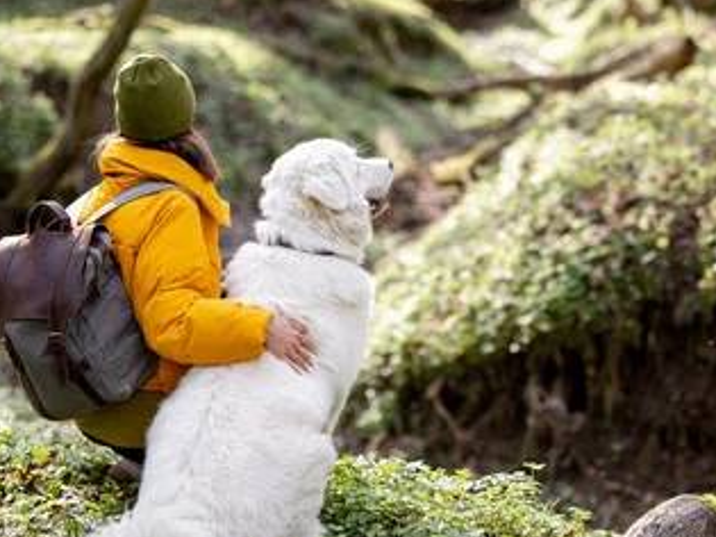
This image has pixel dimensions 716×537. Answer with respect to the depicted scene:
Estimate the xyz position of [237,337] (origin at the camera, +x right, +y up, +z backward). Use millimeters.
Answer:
(-535, -310, -5381)

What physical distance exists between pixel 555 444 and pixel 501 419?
1.90ft

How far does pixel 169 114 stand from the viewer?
5.76 metres

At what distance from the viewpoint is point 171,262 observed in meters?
5.52

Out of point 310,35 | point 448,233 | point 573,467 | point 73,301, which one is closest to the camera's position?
point 73,301

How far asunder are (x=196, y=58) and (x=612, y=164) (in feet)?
25.9

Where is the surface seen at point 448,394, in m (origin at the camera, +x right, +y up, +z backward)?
(0.85, -1.18, -11.04)

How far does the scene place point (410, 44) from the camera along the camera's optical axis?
23.4 meters

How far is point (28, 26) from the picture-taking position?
17.8 metres

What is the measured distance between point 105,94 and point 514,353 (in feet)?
25.2

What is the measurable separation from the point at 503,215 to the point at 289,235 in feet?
21.4

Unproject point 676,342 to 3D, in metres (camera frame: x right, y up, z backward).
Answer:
(2.75, -0.64, -10.08)

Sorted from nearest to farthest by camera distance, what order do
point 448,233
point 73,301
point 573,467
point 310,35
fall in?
point 73,301
point 573,467
point 448,233
point 310,35

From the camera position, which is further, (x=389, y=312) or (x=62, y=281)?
(x=389, y=312)

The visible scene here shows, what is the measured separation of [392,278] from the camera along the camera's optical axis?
12694 mm

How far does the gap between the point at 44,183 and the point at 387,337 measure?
4.62m

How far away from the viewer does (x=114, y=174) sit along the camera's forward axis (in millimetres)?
5882

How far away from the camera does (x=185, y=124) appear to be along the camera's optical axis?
5849 mm

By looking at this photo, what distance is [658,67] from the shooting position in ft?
50.7

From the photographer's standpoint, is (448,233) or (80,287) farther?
(448,233)

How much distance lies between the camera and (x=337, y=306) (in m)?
5.77

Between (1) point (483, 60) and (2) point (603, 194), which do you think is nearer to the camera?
(2) point (603, 194)

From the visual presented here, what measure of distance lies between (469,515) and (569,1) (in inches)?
1026
